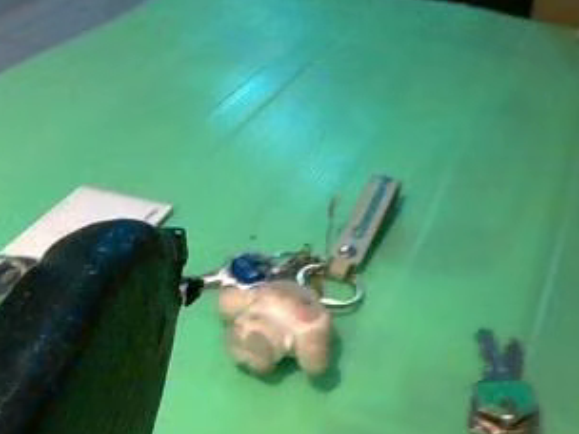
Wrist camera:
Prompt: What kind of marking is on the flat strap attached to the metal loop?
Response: Dark printed lettering

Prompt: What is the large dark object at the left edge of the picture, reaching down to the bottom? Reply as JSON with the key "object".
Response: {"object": "gripper finger"}

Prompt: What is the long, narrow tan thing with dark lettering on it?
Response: A keychain strap

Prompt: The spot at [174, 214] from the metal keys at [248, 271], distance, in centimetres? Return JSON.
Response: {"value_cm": 6.0}

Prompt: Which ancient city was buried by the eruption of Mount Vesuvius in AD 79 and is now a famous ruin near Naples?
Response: Pompeii

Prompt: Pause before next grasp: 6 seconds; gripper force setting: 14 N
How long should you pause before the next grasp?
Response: 6 seconds

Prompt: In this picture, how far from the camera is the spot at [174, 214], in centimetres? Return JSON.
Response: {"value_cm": 37.7}

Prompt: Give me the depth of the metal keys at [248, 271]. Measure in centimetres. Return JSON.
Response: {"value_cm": 33.7}

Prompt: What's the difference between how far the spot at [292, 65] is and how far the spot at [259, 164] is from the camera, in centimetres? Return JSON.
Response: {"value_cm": 11.1}

